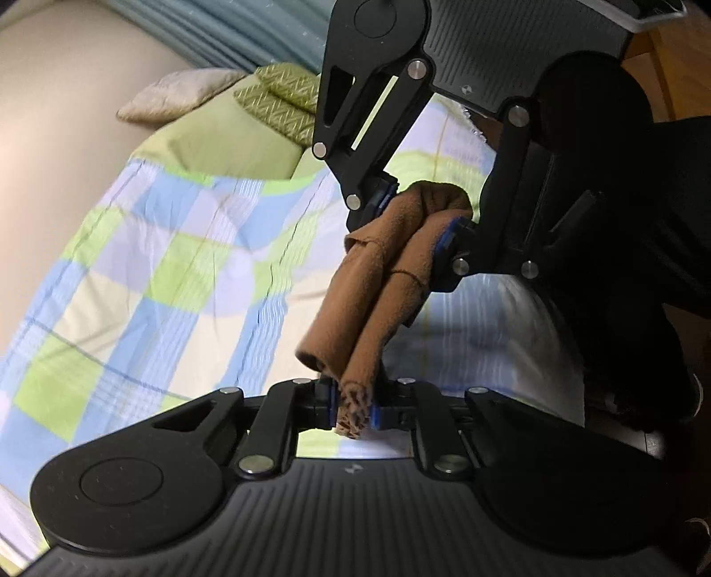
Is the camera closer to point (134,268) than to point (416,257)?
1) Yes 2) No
2) No

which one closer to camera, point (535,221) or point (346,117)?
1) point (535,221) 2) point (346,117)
1) point (535,221)

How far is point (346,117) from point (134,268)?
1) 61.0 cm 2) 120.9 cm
1) 61.0 cm

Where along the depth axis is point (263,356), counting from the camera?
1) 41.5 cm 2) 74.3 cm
1) 41.5 cm

